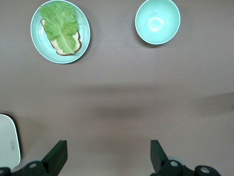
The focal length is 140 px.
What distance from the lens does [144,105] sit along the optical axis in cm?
53.2

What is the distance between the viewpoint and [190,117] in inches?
21.12

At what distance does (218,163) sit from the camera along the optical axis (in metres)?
0.57

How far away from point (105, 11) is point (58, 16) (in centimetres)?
14.9

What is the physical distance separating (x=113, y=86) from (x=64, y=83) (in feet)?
0.60

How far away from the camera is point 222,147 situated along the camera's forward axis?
0.56 meters

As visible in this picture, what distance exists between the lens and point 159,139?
1.834 ft

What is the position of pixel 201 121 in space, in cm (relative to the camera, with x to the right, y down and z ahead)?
(32.1, 12.1, 53.8)

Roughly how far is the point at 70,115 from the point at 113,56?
28.0 centimetres

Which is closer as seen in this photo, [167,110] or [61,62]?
[61,62]

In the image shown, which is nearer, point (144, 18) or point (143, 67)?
point (144, 18)

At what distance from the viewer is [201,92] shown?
51.6cm

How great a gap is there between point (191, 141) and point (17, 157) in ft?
2.28

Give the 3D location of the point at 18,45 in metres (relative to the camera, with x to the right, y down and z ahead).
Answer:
(-0.357, -0.156, 0.501)

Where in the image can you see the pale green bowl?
(157,21)

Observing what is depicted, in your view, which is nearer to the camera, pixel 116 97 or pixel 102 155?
pixel 116 97

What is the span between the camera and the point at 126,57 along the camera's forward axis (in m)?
0.50

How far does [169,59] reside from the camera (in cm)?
49.5
